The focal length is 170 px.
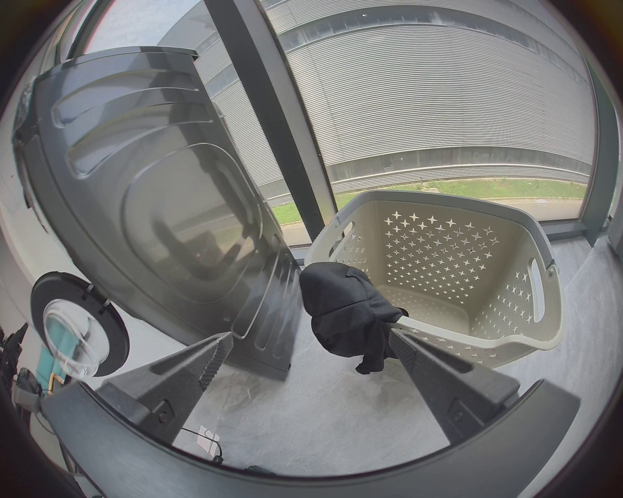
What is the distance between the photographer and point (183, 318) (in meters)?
0.209

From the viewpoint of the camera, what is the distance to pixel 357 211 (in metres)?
0.371

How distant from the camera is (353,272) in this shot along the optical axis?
0.249 meters

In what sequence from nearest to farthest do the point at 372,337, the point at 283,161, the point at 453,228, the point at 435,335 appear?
the point at 435,335, the point at 372,337, the point at 453,228, the point at 283,161

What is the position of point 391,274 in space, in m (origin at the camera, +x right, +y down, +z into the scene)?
(0.235, 0.072, 0.466)

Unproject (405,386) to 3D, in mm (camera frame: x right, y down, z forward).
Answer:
(239, 349, 319)

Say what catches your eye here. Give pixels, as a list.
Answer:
- black garment [344,311]

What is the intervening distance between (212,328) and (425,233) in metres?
0.465

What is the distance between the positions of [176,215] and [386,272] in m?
0.519

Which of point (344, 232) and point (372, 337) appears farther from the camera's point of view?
point (344, 232)

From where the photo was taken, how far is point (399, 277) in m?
0.454

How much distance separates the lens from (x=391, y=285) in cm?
50.0

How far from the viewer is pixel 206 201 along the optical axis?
0.925 feet

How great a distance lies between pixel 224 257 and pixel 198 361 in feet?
0.920

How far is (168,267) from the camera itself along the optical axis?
0.660 ft

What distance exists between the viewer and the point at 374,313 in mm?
190

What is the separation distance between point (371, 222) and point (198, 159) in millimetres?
396

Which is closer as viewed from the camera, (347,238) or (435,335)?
(435,335)
